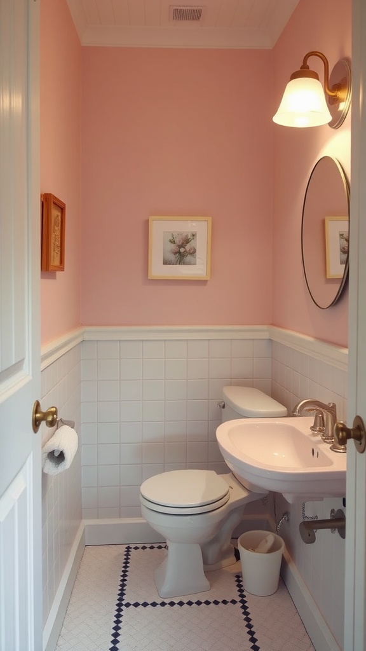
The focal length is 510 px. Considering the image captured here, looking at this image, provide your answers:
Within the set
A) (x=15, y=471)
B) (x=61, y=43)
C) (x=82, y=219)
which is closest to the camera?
(x=15, y=471)

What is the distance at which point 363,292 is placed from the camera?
1.00 metres

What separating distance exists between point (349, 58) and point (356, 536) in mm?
1472

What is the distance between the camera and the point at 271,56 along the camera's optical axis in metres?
2.67

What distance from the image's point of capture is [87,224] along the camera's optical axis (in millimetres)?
2664

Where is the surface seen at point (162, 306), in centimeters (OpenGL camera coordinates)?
(-11, 10, -271)

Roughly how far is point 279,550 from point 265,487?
0.80 m

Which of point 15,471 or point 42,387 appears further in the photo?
point 42,387

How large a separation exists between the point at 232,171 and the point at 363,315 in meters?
1.89

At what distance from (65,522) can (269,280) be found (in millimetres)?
1580

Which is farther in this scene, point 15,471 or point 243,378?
point 243,378

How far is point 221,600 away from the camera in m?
2.19

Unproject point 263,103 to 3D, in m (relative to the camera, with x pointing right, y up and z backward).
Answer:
(0.43, 1.18, -2.69)

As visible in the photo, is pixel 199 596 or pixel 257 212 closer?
pixel 199 596

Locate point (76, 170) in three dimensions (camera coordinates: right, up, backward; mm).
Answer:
(-533, 775, -2535)

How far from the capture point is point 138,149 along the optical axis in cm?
266

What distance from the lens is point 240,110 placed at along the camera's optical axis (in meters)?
2.69

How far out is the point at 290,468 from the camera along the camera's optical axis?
1516 mm

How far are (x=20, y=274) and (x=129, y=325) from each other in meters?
1.66

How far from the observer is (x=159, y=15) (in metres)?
2.48

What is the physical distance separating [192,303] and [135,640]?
5.12 ft

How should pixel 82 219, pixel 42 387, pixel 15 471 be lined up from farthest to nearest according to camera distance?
pixel 82 219, pixel 42 387, pixel 15 471

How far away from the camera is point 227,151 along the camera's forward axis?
2701 mm
